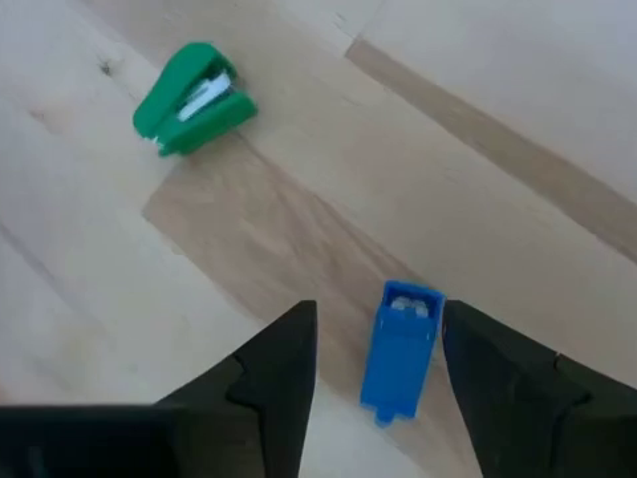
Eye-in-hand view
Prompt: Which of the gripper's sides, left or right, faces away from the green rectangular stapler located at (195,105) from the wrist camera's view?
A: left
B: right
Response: B

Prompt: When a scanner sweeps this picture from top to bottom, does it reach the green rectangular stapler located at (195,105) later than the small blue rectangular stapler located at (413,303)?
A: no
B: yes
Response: A

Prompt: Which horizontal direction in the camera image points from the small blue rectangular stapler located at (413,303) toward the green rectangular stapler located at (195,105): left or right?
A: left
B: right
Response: A

